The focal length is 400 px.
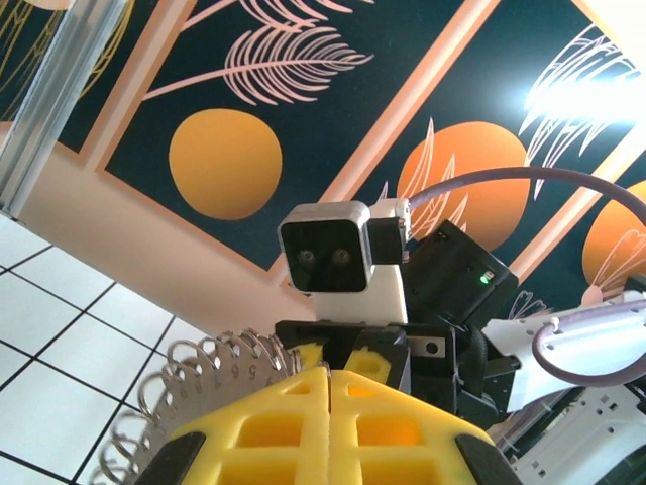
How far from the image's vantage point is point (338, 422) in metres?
0.068

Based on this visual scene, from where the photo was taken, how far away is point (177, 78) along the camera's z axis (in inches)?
23.30

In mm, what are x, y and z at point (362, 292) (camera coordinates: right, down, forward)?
(21, 24, 199)

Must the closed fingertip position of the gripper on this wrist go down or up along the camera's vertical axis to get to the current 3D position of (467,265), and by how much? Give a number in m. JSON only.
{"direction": "up", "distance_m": 0.021}

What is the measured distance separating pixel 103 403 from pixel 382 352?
376mm

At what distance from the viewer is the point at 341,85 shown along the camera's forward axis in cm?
60.5

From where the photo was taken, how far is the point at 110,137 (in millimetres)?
614

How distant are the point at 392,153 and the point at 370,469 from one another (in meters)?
0.621

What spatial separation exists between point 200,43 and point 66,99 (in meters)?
0.213

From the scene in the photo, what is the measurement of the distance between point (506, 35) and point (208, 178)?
505 millimetres

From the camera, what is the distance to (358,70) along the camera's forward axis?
0.599 metres

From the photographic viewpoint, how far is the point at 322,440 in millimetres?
63

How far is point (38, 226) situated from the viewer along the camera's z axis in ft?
2.128

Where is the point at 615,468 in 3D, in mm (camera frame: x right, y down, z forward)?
(307, 233, 414)

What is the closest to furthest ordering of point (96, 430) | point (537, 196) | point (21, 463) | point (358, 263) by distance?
1. point (358, 263)
2. point (21, 463)
3. point (96, 430)
4. point (537, 196)

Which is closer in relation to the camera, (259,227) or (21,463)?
(21,463)

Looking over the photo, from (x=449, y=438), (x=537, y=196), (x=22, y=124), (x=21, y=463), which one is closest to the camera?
(x=449, y=438)

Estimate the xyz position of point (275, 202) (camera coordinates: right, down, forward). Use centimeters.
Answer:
(-7.6, -7.0, 66.2)

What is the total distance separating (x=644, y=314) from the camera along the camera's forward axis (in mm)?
345

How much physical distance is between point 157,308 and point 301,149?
13.09 inches

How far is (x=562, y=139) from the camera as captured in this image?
648mm

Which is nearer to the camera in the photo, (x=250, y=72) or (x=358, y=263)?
(x=358, y=263)

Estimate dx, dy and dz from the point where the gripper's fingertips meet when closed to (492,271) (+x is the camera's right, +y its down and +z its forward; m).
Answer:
(0.109, -0.017, 0.163)

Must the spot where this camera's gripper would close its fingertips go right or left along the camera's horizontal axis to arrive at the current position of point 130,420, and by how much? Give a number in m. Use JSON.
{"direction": "left", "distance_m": 0.204}

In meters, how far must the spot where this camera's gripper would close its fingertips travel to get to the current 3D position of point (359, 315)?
0.118

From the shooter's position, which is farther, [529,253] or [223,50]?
[529,253]

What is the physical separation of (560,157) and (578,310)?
402 millimetres
